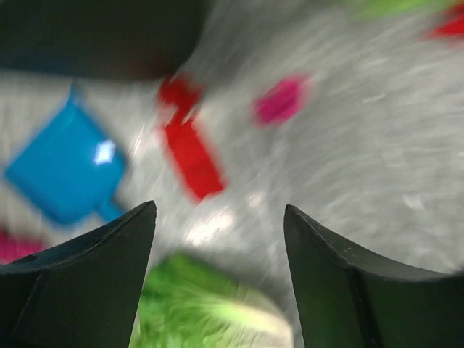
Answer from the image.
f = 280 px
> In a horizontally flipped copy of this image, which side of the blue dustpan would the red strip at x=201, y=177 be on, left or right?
Left
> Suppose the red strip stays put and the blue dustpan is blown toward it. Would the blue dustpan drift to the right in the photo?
Yes
